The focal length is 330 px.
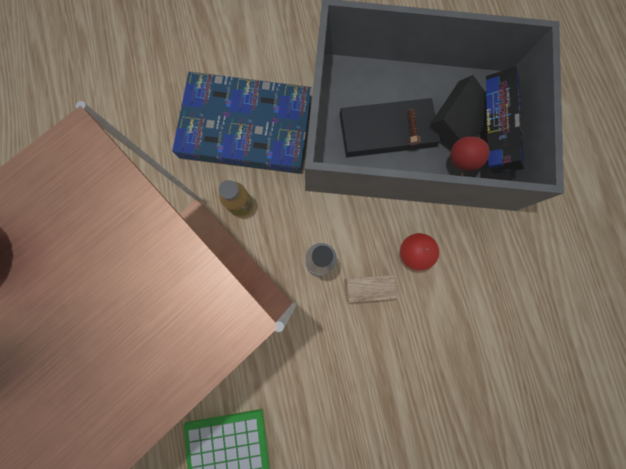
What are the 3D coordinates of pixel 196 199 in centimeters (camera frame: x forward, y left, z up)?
(60.2, 21.4, 6.4)

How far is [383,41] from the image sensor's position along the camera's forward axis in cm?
61.6

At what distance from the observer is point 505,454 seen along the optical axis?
557 mm

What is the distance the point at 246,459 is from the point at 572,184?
30.33 inches

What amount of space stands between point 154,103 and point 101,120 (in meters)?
0.371

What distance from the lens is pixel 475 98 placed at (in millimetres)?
597

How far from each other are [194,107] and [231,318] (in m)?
0.480

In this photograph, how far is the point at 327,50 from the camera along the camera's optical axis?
25.75 inches

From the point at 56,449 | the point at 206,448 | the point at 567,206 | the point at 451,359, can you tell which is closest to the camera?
the point at 56,449

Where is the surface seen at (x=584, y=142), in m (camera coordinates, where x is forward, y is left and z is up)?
(0.648, -0.534, 0.181)

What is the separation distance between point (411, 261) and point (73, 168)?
1.551 feet

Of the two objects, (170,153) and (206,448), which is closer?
(206,448)

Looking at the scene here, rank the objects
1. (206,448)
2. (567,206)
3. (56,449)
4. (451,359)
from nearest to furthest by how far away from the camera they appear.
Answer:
(56,449) < (206,448) < (451,359) < (567,206)

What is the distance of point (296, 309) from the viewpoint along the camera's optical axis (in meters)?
0.588

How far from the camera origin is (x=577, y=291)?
602mm

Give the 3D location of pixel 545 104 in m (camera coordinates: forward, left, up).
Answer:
(0.551, -0.388, 0.218)

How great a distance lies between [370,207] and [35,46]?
0.741m

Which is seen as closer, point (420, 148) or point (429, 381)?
point (429, 381)

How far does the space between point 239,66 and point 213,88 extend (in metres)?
0.088

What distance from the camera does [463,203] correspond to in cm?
60.8

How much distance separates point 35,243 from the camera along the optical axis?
10.85 inches

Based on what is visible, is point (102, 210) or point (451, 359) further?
point (451, 359)

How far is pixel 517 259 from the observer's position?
1.998ft
